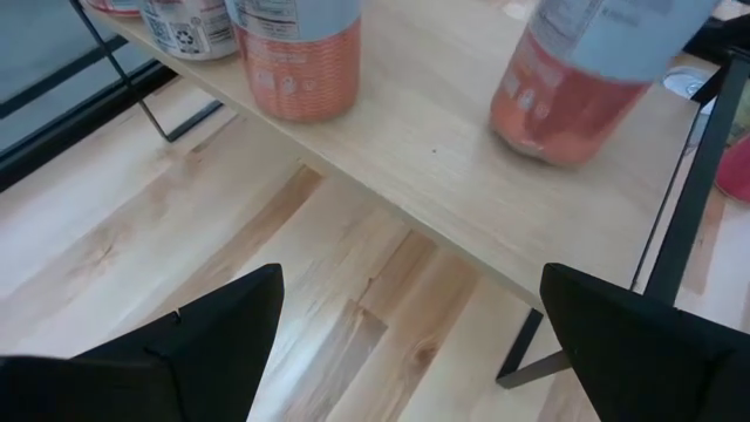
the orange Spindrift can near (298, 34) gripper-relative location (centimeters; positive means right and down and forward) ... [-5, -7, 8]
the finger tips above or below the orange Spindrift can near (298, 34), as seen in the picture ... below
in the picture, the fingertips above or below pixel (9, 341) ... above
